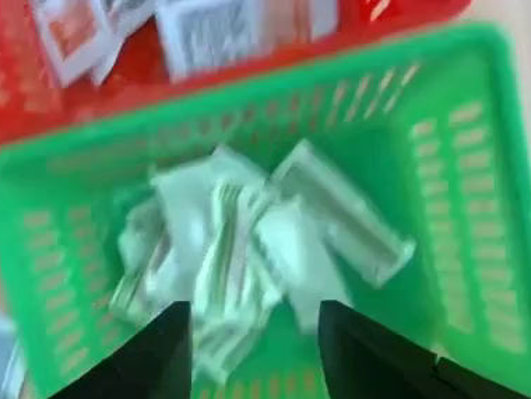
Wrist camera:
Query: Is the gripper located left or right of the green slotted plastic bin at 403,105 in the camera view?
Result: left
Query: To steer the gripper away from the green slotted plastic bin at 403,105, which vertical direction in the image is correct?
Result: down
